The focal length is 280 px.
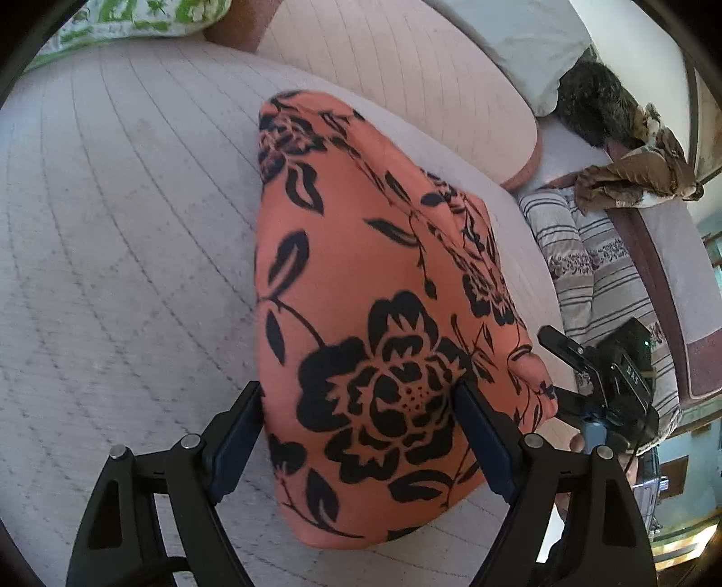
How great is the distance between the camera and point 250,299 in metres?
0.124

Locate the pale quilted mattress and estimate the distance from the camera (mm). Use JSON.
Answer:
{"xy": [127, 253], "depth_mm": 91}

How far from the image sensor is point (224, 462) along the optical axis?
0.209ft

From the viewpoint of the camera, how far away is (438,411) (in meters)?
0.105

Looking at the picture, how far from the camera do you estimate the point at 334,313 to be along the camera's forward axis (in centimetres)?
10.0

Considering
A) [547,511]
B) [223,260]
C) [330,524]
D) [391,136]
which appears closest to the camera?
[547,511]

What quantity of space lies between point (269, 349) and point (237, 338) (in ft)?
0.089

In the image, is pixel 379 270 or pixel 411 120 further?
pixel 411 120

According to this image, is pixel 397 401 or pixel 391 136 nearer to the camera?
pixel 397 401

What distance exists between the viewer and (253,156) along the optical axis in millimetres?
149

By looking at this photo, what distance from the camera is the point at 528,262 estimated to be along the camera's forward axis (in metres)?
0.430

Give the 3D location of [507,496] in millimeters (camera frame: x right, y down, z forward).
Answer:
(41, 51, 56)

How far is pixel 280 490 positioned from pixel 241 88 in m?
0.278

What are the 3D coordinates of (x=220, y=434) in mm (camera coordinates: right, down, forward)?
(-43, 38, 71)

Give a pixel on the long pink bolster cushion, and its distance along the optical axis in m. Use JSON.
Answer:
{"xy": [406, 77], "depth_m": 0.388}

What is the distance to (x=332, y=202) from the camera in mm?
111

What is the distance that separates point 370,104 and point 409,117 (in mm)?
88

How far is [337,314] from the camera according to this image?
0.101 meters
